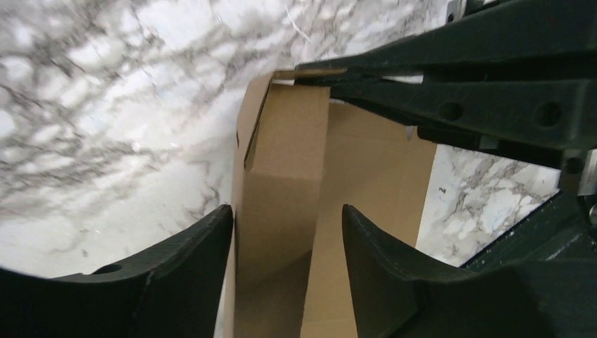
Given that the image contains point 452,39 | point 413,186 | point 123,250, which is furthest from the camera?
point 413,186

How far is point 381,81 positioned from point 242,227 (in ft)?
0.29

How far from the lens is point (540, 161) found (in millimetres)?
129

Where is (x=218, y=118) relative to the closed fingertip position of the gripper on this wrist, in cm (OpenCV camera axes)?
(-6.4, -6.5, 11.2)

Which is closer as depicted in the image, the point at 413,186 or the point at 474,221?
the point at 413,186

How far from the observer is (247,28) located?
255 mm

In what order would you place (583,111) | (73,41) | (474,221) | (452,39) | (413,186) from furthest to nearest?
(474,221) → (413,186) → (73,41) → (452,39) → (583,111)

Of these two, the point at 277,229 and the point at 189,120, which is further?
the point at 189,120

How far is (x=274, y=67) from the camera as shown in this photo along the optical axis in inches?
10.40

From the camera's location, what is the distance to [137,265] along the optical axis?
76mm

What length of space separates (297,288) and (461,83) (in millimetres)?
106

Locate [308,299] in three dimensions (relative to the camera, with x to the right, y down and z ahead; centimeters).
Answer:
(0.6, 12.2, 29.2)

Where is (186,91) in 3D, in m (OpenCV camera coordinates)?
(-0.095, -0.067, 0.252)

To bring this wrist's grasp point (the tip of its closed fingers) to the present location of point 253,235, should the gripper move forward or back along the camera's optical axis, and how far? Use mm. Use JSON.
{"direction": "back", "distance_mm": 30}

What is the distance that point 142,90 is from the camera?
0.802 feet

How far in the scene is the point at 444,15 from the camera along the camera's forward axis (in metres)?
0.29

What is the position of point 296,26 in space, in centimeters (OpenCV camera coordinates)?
(-0.4, -12.7, 26.3)

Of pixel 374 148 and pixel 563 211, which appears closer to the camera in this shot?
pixel 374 148

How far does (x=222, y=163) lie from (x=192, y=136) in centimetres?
3.3

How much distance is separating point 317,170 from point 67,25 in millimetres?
240

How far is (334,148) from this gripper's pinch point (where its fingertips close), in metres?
0.13

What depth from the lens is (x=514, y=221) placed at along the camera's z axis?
0.35 m

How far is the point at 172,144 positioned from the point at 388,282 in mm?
230

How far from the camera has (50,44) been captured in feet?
0.74

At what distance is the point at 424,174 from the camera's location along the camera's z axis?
298 millimetres

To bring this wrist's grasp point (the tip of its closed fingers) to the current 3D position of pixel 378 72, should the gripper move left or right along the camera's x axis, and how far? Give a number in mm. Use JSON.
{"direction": "right", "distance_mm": 42}
